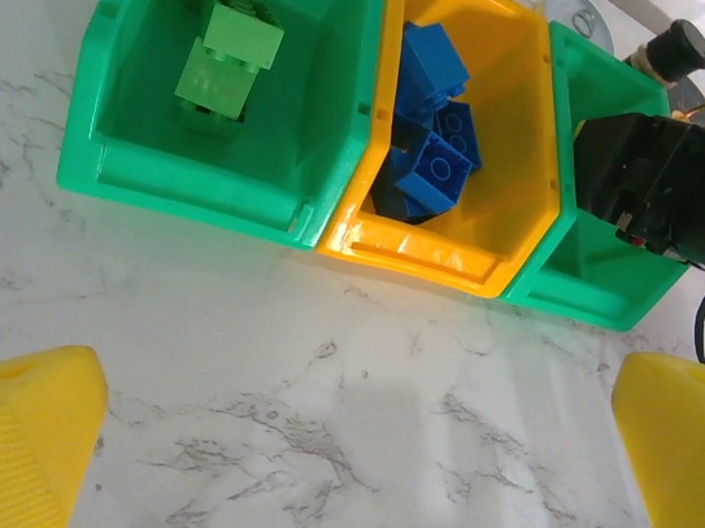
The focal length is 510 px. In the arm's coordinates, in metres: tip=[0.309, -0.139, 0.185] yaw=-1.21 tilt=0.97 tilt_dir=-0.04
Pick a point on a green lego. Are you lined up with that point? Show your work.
Green lego: pixel (216, 84)
Where the gripper would land if it went straight down: (177, 390)
Error right in the image ≈ -0.009 m (measured parallel to the ground, though from here the point appears right of the landing spot)
Error up in the image ≈ 0.135 m
Image right, in the arm's axes = (cos(yaw), sin(yaw)) = (cos(-1.21), sin(-1.21)) = (0.353, -0.936)
Image up, in the arm's axes = (-sin(yaw), cos(yaw)) = (0.936, 0.353)
Move = error right * image right + error up * image up = -0.009 * (0.353, -0.936) + 0.135 * (0.936, 0.353) = (0.123, 0.056) m
New position = tip + move = (0.309, -0.139) + (0.123, 0.056) = (0.432, -0.083) m
Distance to move = sqrt(0.123^2 + 0.056^2) = 0.135 m
Lined up (within 0.02 m)? 0.135 >= 0.02, so no
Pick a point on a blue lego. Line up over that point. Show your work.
Blue lego: pixel (435, 77)
Where the gripper would land if it went straight down: (177, 390)
Error right in the image ≈ 0.105 m
Error up in the image ≈ 0.167 m
Image right, in the arm's axes = (cos(yaw), sin(yaw)) = (cos(-1.21), sin(-1.21)) = (0.353, -0.936)
Image up, in the arm's axes = (-sin(yaw), cos(yaw)) = (0.936, 0.353)
Move = error right * image right + error up * image up = 0.105 * (0.353, -0.936) + 0.167 * (0.936, 0.353) = (0.193, -0.039) m
New position = tip + move = (0.309, -0.139) + (0.193, -0.039) = (0.502, -0.178) m
Distance to move = sqrt(0.193^2 + (-0.039)^2) = 0.197 m
Lined up already (within 0.02 m)? 0.197 >= 0.02, so no
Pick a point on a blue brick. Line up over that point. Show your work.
Blue brick: pixel (435, 171)
Where the gripper would land if it went straight down: (177, 390)
Error right in the image ≈ 0.116 m
Error up in the image ≈ 0.119 m
Image right, in the arm's axes = (cos(yaw), sin(yaw)) = (cos(-1.21), sin(-1.21)) = (0.353, -0.936)
Image up, in the arm's axes = (-sin(yaw), cos(yaw)) = (0.936, 0.353)
Move = error right * image right + error up * image up = 0.116 * (0.353, -0.936) + 0.119 * (0.936, 0.353) = (0.152, -0.067) m
New position = tip + move = (0.309, -0.139) + (0.152, -0.067) = (0.461, -0.206) m
Distance to move = sqrt(0.152^2 + (-0.067)^2) = 0.166 m
Lined up already (within 0.02 m)? 0.166 >= 0.02, so no
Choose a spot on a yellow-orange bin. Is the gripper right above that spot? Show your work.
Yellow-orange bin: pixel (473, 249)
Where the gripper would land if it went straight down: (177, 390)
Error right in the image ≈ 0.143 m
Error up in the image ≈ 0.078 m
Image right, in the arm's axes = (cos(yaw), sin(yaw)) = (cos(-1.21), sin(-1.21)) = (0.353, -0.936)
Image up, in the arm's axes = (-sin(yaw), cos(yaw)) = (0.936, 0.353)
Move = error right * image right + error up * image up = 0.143 * (0.353, -0.936) + 0.078 * (0.936, 0.353) = (0.123, -0.106) m
New position = tip + move = (0.309, -0.139) + (0.123, -0.106) = (0.432, -0.245) m
Distance to move = sqrt(0.123^2 + (-0.106)^2) = 0.162 m
Lined up (within 0.02 m)? 0.162 >= 0.02, so no
